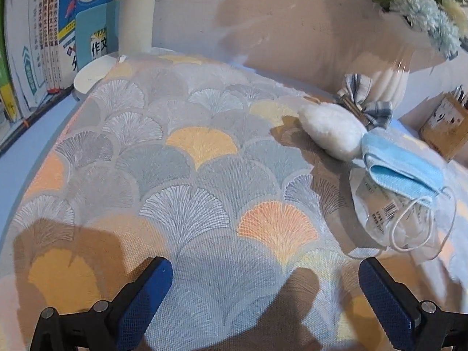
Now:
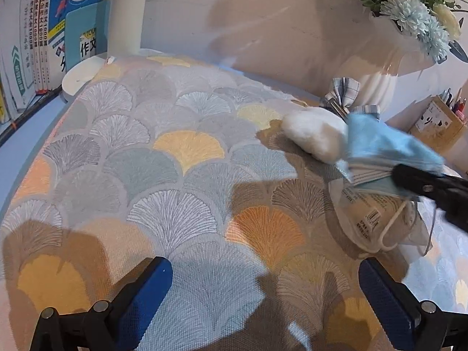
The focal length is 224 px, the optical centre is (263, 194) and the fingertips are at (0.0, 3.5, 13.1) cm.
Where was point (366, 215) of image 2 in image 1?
[383, 207]
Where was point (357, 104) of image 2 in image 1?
[370, 100]
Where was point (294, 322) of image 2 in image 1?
[305, 318]
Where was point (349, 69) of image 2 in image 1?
[361, 65]
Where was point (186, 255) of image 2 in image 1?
[197, 250]
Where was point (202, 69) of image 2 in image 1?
[214, 67]
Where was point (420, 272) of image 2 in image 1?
[433, 270]
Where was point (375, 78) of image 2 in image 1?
[386, 74]
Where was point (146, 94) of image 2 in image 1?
[158, 92]
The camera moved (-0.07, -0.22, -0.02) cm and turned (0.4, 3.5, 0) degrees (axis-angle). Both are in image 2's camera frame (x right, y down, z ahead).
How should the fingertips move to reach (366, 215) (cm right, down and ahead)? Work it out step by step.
Same point in image 1: (383, 207)
Lens distortion: too large to triangulate
Depth ≈ 15.2 cm
Right of the camera ≈ 7.6 cm
Down from the camera ≈ 1.5 cm
From the fingertips = (right, down, depth) - fingertips = (7.6, 1.5, 15.2) - (0.0, 3.5, 13.1) = (7.6, -2.0, 2.1) cm
Would the fingertips close on that exact spot? no
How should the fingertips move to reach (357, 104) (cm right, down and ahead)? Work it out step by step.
Same point in image 1: (370, 100)
Lens distortion: too large to triangulate
Depth ≈ 25.6 cm
Right of the camera ≈ 12.2 cm
Down from the camera ≈ -11.7 cm
From the fingertips = (right, down, depth) - fingertips = (12.2, -11.7, 25.6) - (0.0, 3.5, 13.1) = (12.2, -15.2, 12.5) cm
Would the fingertips close on that exact spot? no
